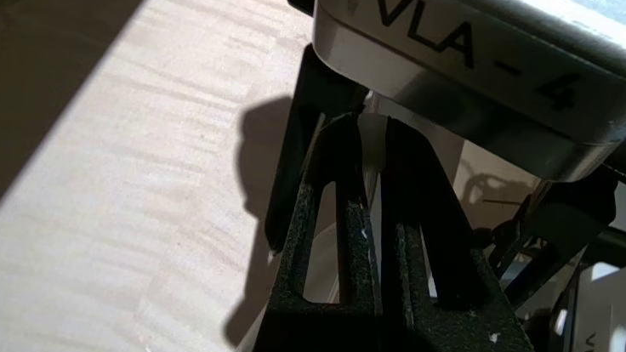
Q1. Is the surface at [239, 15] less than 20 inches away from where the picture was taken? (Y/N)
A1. Y

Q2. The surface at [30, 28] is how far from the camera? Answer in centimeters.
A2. 29.1 centimeters

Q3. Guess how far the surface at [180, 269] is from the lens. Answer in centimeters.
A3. 25.4 centimeters

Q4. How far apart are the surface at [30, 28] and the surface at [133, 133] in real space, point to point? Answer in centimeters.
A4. 8.4 centimeters

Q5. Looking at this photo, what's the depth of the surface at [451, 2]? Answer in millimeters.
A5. 79 millimeters

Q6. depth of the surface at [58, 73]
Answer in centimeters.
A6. 28.3 centimeters

